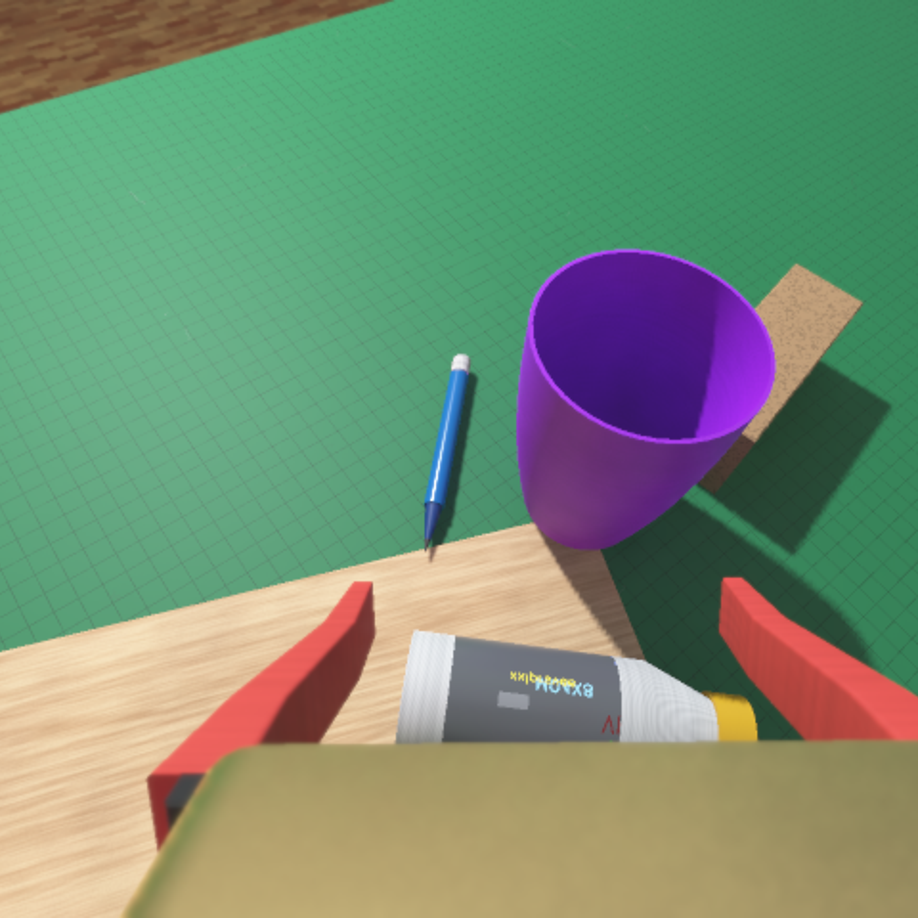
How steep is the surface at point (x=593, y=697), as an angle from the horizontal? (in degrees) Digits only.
7

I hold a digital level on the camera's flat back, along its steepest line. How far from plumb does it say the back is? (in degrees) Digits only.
59

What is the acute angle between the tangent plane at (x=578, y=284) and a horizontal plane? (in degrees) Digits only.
89

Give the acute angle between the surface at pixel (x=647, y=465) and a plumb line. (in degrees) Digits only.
1

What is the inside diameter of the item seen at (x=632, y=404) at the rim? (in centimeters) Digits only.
8.0

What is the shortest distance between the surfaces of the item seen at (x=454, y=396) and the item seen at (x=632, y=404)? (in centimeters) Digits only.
3.2

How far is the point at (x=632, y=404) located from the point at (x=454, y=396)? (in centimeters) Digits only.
8.5

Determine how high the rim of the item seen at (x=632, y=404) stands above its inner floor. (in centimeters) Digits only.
10.5

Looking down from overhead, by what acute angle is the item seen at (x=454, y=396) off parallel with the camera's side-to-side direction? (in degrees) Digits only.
81

